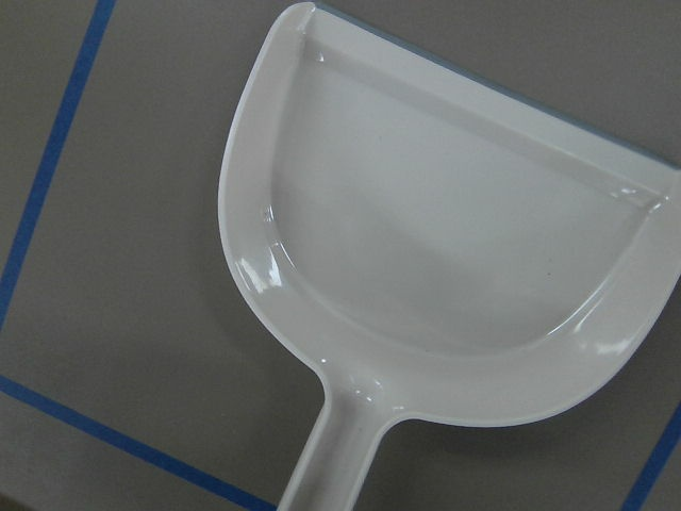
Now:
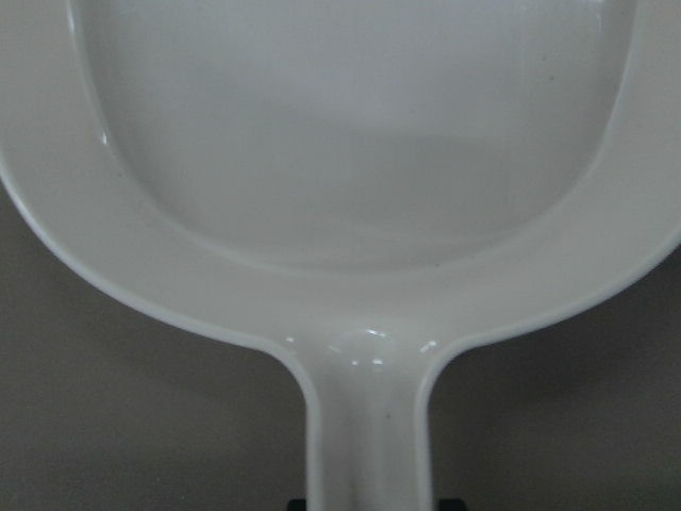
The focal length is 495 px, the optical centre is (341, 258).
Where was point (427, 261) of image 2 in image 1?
[435, 344]
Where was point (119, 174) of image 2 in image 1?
[269, 229]
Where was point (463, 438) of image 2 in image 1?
[419, 456]
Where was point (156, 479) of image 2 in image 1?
[224, 413]
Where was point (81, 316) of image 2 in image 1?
[213, 300]
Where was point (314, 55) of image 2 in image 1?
[411, 195]
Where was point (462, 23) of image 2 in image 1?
[510, 207]
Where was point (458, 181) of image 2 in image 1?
[472, 302]
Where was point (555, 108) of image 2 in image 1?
[550, 278]
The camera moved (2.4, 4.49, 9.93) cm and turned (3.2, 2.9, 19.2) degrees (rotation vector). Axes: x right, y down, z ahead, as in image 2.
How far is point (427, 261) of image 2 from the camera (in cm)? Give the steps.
Match in image 1: (435, 344)
Lens distortion: small
Corrected for the turn = (435, 344) rotated by (-3.2, -2.9, -19.2) degrees = (438, 340)
Disparity in y = 340 - 261 = 79 px
Pixels from centre = 340 - 258 = 82 px
Depth = (focal length * move down - pixels from centre * move ahead) / disparity = (495 * 4.49 - 82 * 9.93) / 79 = (2222.55 - 814.26) / 79 = 1408.29 / 79 = 17.8 cm
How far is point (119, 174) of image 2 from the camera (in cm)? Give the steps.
Match in image 1: (269, 229)
Lens distortion: small
Corrected for the turn = (269, 229) rotated by (-3.2, -2.9, -19.2) degrees = (243, 286)
Disparity in x = 243 - 119 = 124 px
Pixels from centre = 243 - 341 = -98 px
Depth = (focal length * move right - pixels from centre * move ahead) / disparity = (495 * 2.4 - (-98) * 9.93) / 124 = (1188 - (-973.14)) / 124 = 2161.14 / 124 = 17.4 cm
